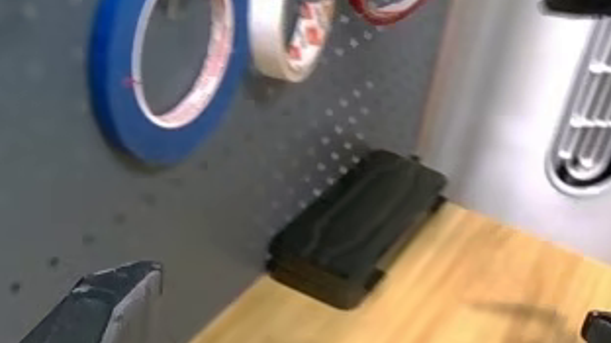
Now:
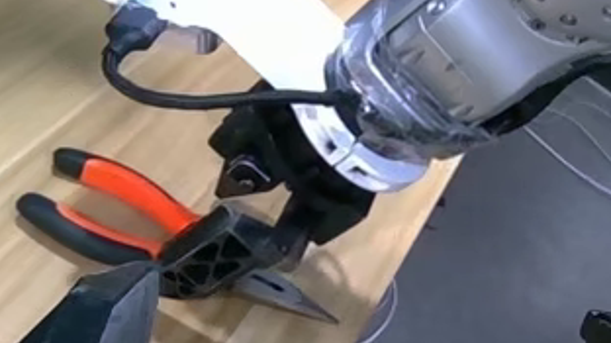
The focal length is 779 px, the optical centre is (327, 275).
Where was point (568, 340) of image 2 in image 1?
out of view
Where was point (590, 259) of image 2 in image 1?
out of view
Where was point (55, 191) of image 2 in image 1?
out of view
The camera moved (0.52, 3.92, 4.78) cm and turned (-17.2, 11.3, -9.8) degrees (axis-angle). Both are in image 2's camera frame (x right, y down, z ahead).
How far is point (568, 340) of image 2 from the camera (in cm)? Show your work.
Match in image 1: out of view, so can't triangulate
Depth by eye ≈ 131.3 cm
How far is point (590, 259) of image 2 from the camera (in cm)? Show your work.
Match in image 1: out of view, so can't triangulate
Depth by eye ≈ 146.1 cm
